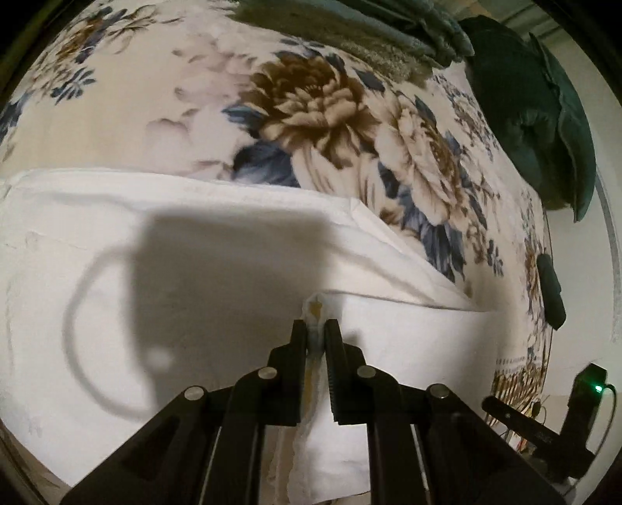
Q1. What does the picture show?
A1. A black two-fingered gripper is at the folded edge of a white cloth lying on a flower-patterned fabric, with dark items near the far edge.

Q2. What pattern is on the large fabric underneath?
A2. It has large brown and cream flowers with dark blue-grey leaves on a cream background.

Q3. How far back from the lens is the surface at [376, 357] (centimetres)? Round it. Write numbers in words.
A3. sixteen centimetres

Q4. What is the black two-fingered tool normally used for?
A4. Gripping and picking things up

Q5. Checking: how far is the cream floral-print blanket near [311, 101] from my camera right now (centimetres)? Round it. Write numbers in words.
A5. nineteen centimetres

